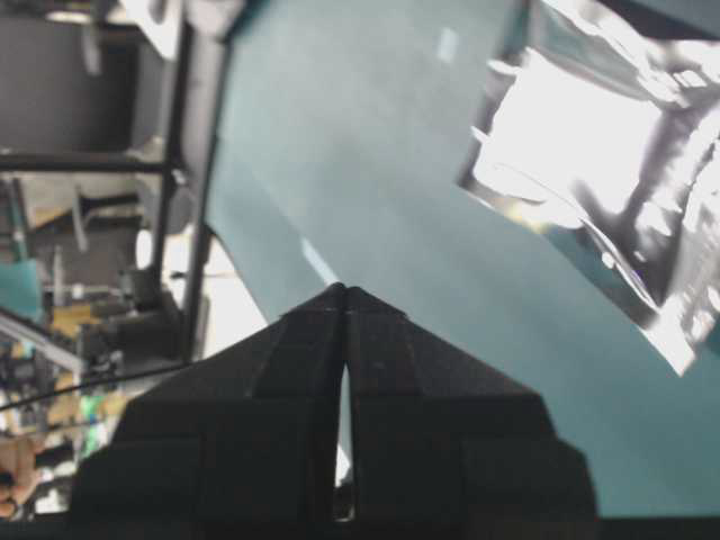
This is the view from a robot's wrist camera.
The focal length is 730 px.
Question: Guess how far the point at (x=511, y=174) is from the lens. (in cm)
Answer: ~39.0 cm

Question: Estimate the distance that separates the point at (x=349, y=83) and the point at (x=361, y=50). (in cm)
Answer: ~2.7 cm

Question: Does the point at (x=198, y=505) appear closer to the camera than the point at (x=361, y=50) in this picture? True or false?
Answer: True

Question: Going by depth from the camera, is the point at (x=416, y=209) the nearer one relative to the point at (x=282, y=135)? True or false?
Answer: True

Question: Looking at this photo, is the point at (x=550, y=251) or the point at (x=349, y=83) farther from where the picture was taken?
Answer: The point at (x=349, y=83)

